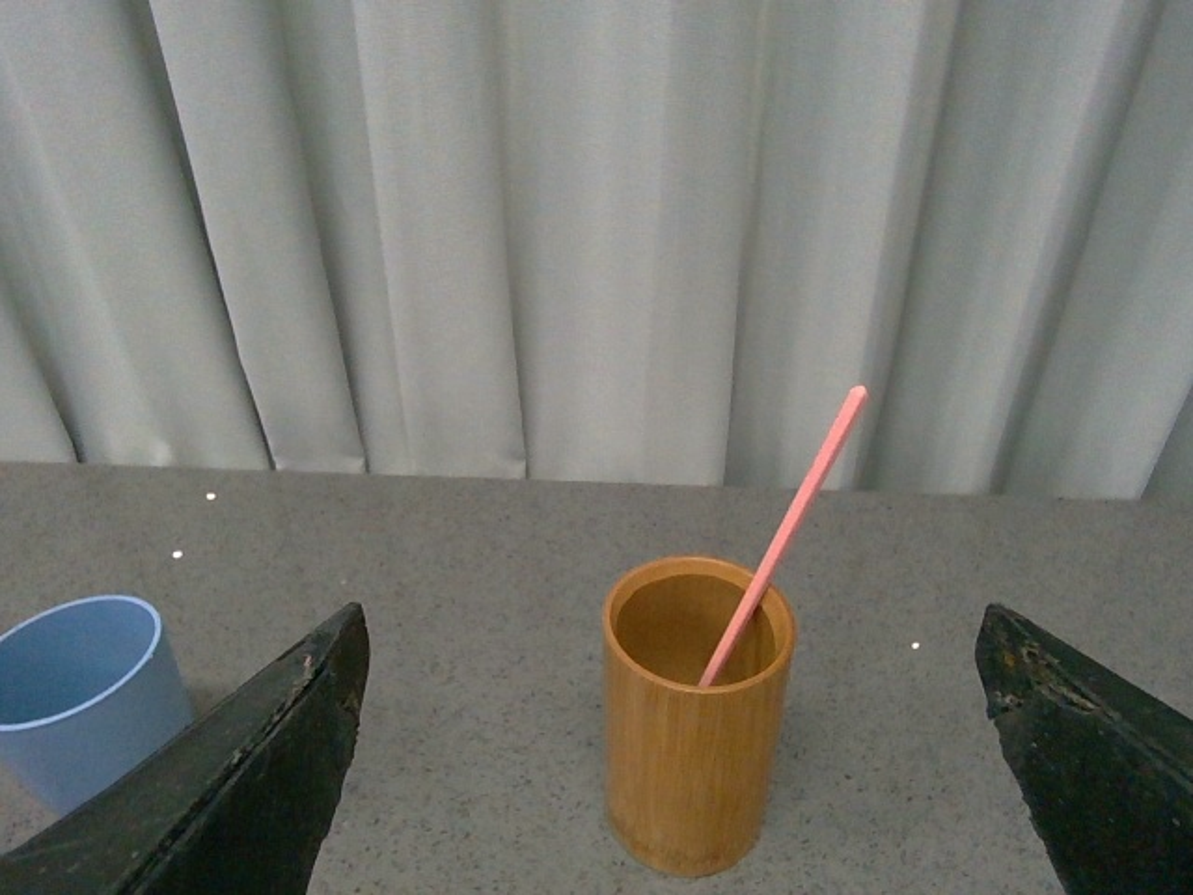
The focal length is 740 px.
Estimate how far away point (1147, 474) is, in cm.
61.3
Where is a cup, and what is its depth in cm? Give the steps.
Pixel: (690, 750)
Opposite edges: (606, 716), (781, 716)
Span in the image = 781 - 606 = 175 px
Physical span: about 7.4 cm
Distance from the camera = focal length * physical span / span in the image = 740 * 7.4 / 175 = 31.3 cm
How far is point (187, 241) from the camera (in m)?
0.552
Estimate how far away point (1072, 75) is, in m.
0.477
